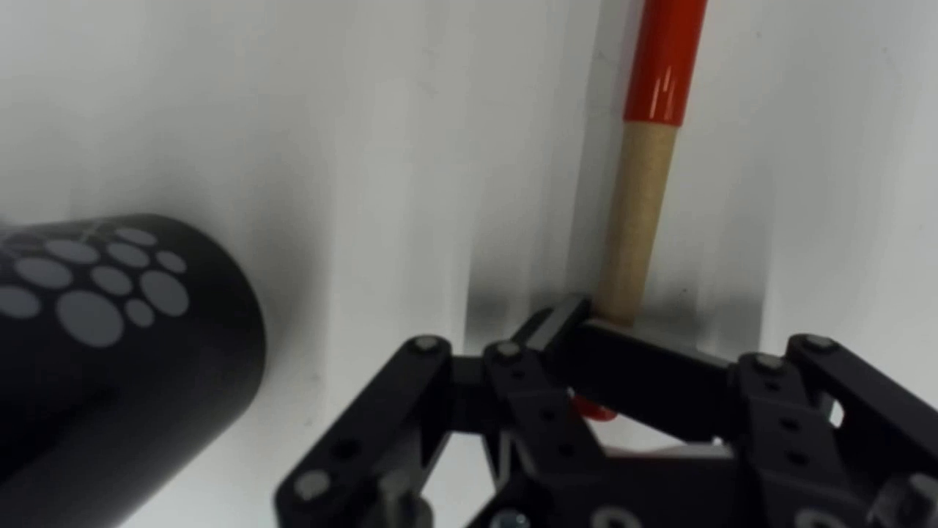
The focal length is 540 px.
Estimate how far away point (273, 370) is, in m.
0.180
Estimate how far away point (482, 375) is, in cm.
12.0
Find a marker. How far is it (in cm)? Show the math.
Location: (646, 154)
Edges: (621, 154), (670, 164)
Size in the image = √((670 - 621)² + (164 - 154)²) = 50 px
Physical size ≈ 1.3 cm
Depth = focal length × physical size / size in the image = 540 × 1.3 / 50 = 14.0 cm
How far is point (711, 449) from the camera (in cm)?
9.0
